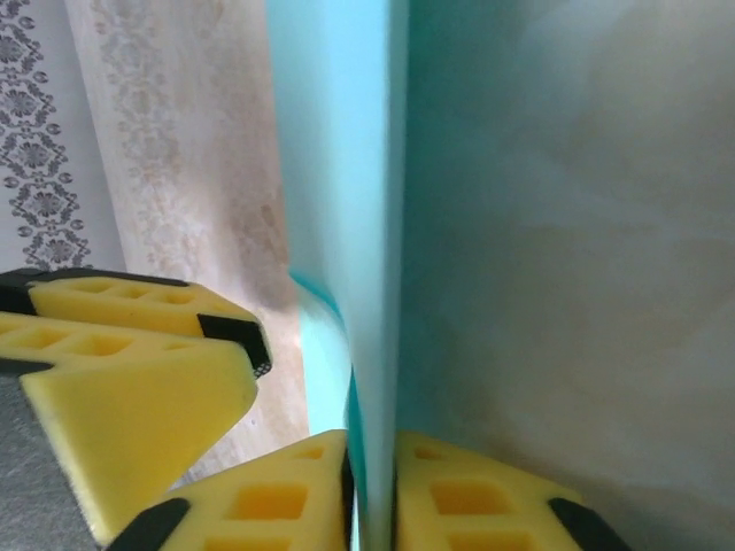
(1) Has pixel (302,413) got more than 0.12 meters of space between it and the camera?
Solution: Yes.
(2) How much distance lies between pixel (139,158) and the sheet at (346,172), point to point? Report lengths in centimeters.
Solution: About 29.5 centimeters.
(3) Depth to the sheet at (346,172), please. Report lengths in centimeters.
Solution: About 10.0 centimeters.
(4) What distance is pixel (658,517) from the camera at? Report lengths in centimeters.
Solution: About 6.2 centimeters.
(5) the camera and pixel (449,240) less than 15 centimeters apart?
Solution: Yes.
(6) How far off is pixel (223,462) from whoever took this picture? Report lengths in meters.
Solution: About 0.318 meters.
